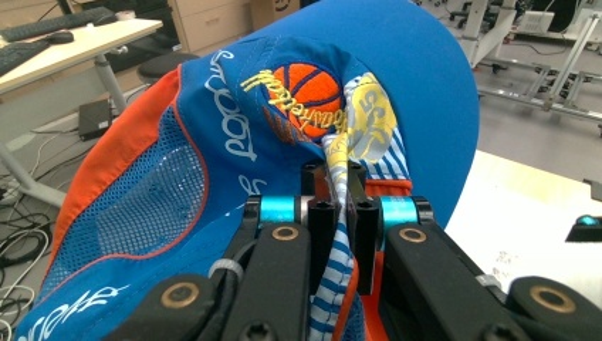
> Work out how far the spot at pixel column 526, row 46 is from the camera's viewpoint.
roughly 2.62 metres
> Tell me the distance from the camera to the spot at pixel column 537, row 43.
roughly 2.65 metres
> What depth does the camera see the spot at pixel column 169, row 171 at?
roughly 0.14 metres
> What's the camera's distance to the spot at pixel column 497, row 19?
roughly 1.99 metres
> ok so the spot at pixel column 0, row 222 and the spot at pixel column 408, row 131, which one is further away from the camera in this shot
the spot at pixel column 0, row 222
